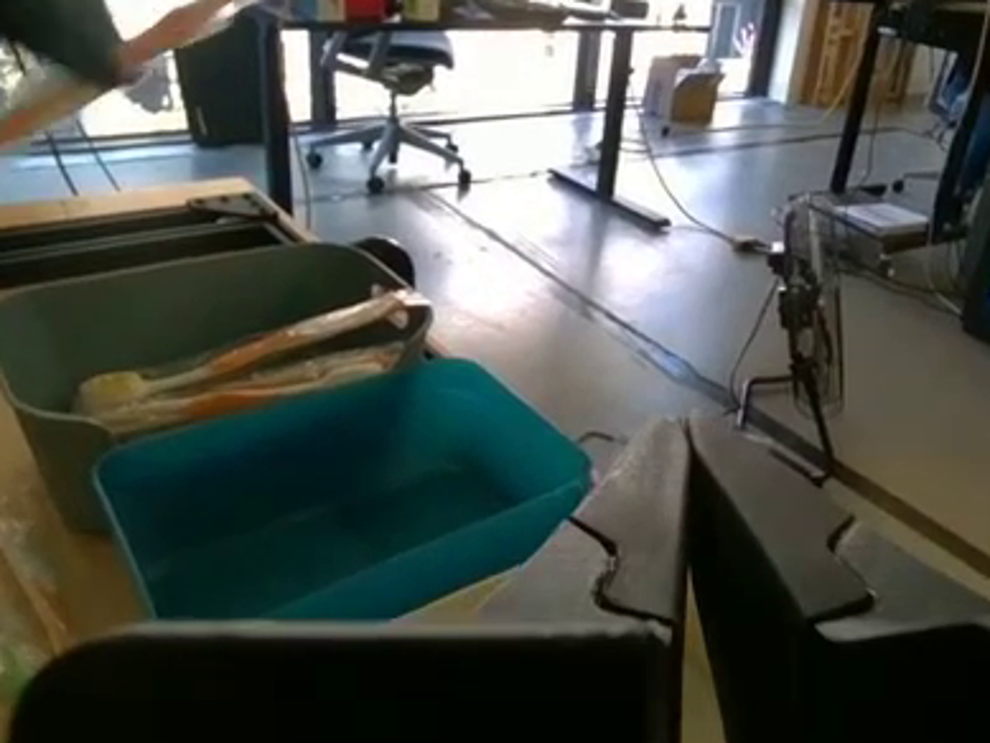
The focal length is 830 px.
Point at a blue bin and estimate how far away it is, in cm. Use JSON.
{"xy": [332, 505], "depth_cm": 42.4}
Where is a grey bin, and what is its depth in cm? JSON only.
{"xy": [128, 319], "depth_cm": 46.5}
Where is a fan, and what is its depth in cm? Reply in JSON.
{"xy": [800, 263], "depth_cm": 193.2}
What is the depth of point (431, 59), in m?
3.189
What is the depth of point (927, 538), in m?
1.773
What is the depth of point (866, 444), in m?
2.080
